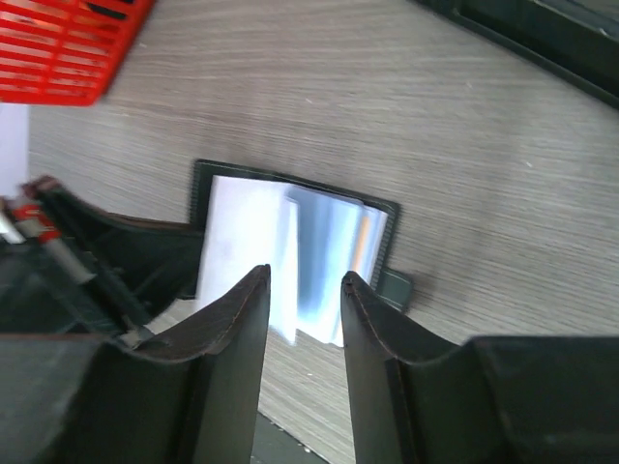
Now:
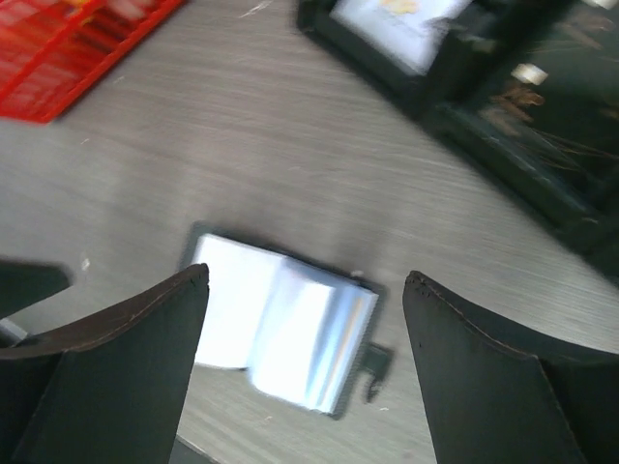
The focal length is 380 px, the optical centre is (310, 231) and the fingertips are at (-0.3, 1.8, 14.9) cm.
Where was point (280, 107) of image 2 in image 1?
[287, 35]
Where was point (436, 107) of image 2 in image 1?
out of view
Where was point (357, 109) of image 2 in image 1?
[368, 14]
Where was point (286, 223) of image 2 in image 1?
[299, 161]
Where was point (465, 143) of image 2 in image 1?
[497, 14]
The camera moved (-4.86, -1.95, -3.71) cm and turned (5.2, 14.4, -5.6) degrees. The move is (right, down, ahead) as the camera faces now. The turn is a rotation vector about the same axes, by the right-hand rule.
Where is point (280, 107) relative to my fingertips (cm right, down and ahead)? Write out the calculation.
Same point in image 1: (287, 35)
Lens distortion: small
Corrected for the turn = (287, 35) rotated by (-5.2, -14.4, 5.6) degrees = (209, 64)
Disparity in x = 209 - 280 = -71 px
Pixels from centre = 209 - 310 = -101 px
Depth = (focal length · move right - pixels from centre · move ahead) / disparity = (380 · (-4.86) - (-101) · (-3.71)) / (-71) = (-1846.8 - 374.71) / (-71) = -2221.51 / (-71) = 31.3 cm
Right of the camera = (x - centre x) · depth / focal length = (280 - 310) · 31.3 / 380 = -2.5 cm
Down from the camera = (y - centre y) · depth / focal length = (107 - 231) · 31.3 / 380 = -10.2 cm
From the fingertips = (right, down, depth) - fingertips = (-2.5, -10.2, 31.3) - (-0.3, 1.8, 14.9) = (-2.2, -12.0, 16.4) cm
Is that point where the fingertips would close? no
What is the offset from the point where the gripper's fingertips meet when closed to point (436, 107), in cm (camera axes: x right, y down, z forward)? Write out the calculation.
Same point in image 1: out of view, so can't triangulate
Depth ≈ 22.6 cm
Right of the camera = (x - centre x) · depth / focal length = (436 - 310) · 22.6 / 380 = 7.5 cm
Down from the camera = (y - centre y) · depth / focal length = (107 - 231) · 22.6 / 380 = -7.4 cm
From the fingertips = (right, down, depth) - fingertips = (7.5, -7.4, 22.6) - (-0.3, 1.8, 14.9) = (7.8, -9.2, 7.7) cm
Is that point where the fingertips would close? no
